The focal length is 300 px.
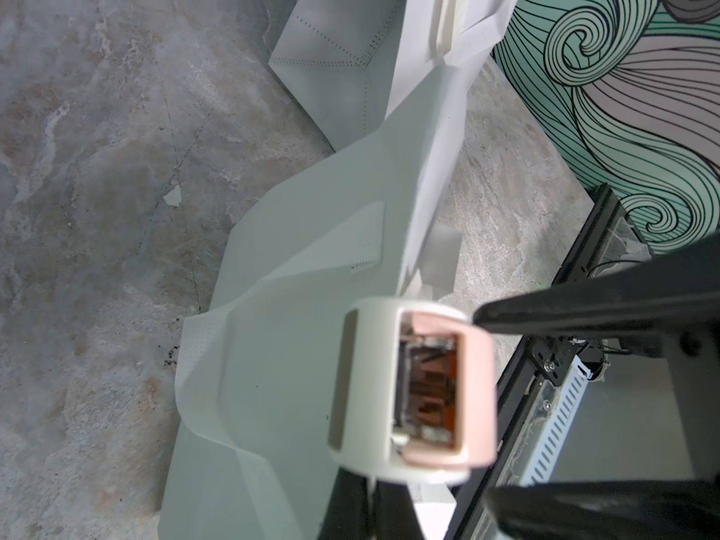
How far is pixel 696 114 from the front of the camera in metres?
0.47

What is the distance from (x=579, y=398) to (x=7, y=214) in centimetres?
65.9

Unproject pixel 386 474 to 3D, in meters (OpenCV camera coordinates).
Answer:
(0.006, 0.042, 0.066)

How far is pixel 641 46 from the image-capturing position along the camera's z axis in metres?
0.47

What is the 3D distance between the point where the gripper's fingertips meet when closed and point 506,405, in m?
0.36

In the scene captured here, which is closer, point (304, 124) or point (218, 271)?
point (218, 271)

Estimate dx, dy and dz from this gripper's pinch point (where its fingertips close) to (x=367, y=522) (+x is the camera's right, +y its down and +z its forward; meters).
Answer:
(0.000, 0.000, -0.029)

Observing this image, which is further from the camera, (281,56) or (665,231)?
(665,231)

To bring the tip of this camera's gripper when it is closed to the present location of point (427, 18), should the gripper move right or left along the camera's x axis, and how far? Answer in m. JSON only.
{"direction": "right", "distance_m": 0.052}

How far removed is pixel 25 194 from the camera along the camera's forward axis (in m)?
0.25

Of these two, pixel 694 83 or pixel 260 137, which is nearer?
pixel 260 137

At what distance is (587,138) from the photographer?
1.899ft

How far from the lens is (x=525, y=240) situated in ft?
1.50

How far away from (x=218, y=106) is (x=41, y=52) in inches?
5.60

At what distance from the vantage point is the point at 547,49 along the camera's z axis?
0.54 meters

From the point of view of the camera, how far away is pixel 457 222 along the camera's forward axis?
1.362 feet

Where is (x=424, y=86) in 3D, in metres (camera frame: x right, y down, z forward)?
(0.026, -0.070, 0.123)

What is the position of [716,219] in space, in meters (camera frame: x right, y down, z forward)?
(0.635, -0.085, 0.526)

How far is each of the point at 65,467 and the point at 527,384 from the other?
0.48m

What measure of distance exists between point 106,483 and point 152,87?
0.33 metres

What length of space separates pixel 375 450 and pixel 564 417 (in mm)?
472

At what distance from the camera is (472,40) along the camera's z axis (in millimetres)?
303

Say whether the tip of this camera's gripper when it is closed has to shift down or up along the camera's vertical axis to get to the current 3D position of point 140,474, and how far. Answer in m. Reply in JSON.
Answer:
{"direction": "down", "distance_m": 0.099}

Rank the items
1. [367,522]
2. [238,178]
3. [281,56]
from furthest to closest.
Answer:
[281,56]
[238,178]
[367,522]

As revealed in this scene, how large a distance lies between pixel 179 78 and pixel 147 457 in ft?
1.09

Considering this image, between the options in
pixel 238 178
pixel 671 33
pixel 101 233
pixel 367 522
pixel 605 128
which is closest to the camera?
pixel 367 522

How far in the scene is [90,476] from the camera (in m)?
0.23
